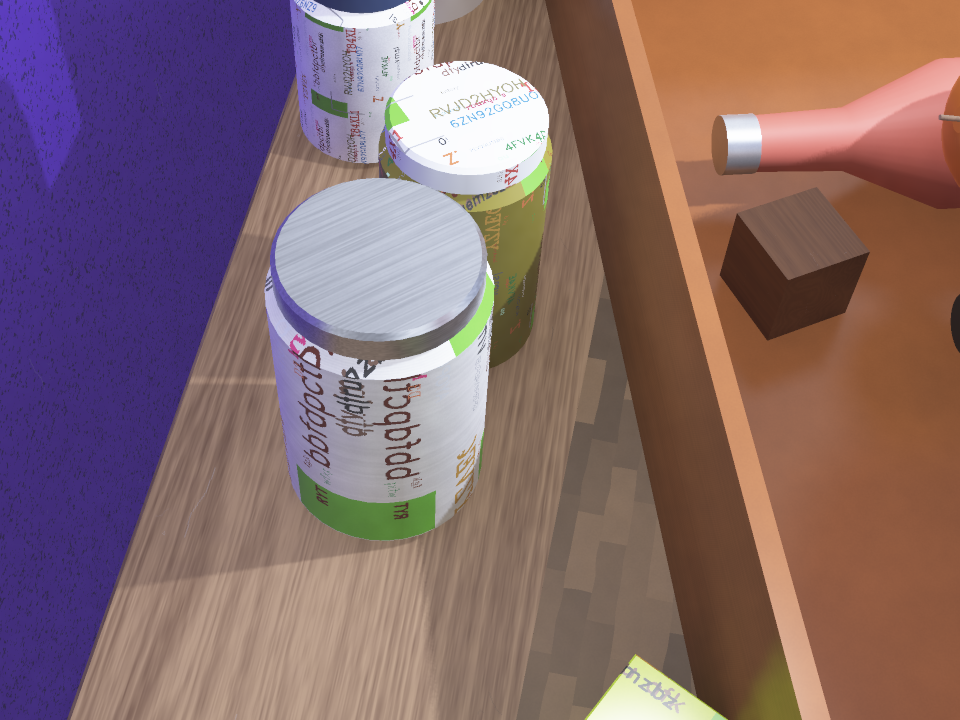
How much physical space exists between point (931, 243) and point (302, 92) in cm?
33.3

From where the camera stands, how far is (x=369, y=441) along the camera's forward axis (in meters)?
0.511

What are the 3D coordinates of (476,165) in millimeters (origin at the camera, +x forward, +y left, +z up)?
(528, 1, 76)

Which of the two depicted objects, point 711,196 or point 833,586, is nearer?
point 833,586

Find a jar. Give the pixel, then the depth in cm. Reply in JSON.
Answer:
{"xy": [381, 354], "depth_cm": 47.3}

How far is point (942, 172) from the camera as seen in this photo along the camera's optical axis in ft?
2.170

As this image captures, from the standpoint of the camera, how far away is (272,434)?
2.000 ft

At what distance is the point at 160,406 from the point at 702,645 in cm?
88.9

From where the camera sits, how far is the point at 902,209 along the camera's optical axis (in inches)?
27.82

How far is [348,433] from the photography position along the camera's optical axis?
50.9 cm

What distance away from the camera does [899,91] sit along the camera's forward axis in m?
0.667

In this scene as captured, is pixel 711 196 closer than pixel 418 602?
No

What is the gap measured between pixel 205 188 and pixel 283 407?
87.4 cm

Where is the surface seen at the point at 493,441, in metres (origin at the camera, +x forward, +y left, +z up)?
(0.612, -0.006, -0.037)

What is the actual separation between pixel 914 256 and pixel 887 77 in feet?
0.449

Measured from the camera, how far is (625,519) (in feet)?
1.936

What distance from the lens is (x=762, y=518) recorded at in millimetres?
454

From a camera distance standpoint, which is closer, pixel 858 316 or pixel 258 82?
pixel 858 316
